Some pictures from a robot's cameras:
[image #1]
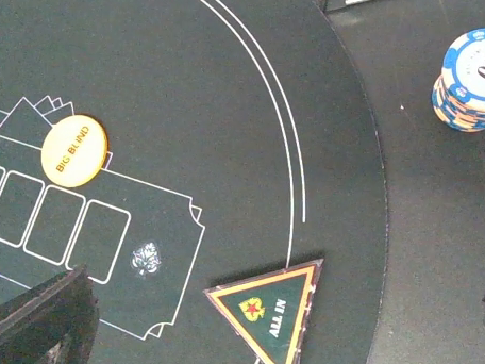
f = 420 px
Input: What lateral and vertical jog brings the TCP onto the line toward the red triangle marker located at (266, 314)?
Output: 1.0 cm left and 10.4 cm down to line up with the red triangle marker located at (266, 314).
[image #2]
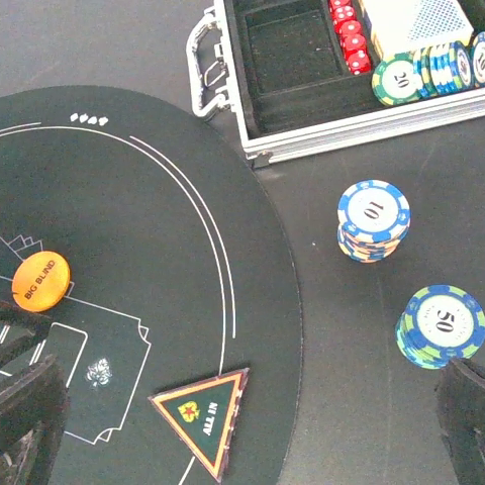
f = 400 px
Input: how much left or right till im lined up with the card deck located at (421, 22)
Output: About 13.1 cm right, I think.
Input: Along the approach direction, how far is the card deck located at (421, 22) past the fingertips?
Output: Estimated 27.5 cm.
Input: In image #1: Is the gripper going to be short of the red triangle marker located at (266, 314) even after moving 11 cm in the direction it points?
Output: no
